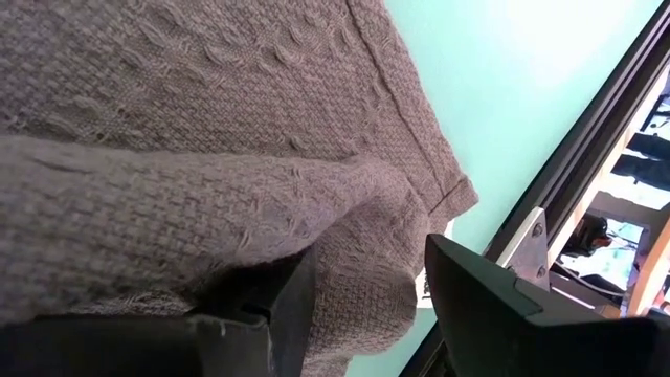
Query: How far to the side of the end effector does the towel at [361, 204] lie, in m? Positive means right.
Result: -0.003
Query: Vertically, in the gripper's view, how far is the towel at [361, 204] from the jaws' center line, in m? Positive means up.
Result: 0.016
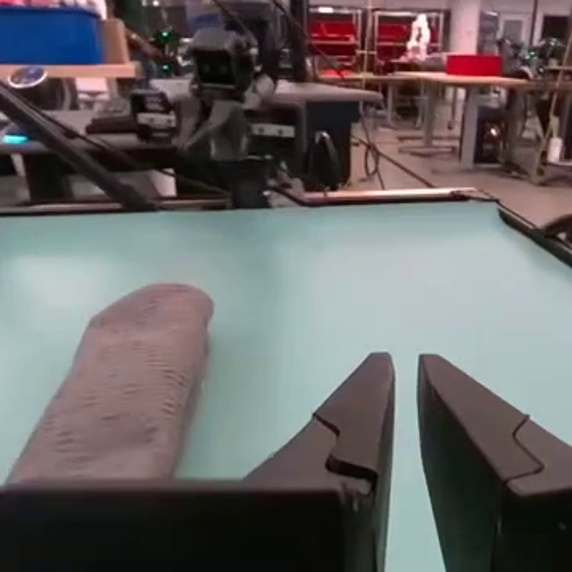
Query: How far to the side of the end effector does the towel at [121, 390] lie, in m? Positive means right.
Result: -0.143
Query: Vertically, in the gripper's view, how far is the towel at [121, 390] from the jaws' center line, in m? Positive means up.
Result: -0.101
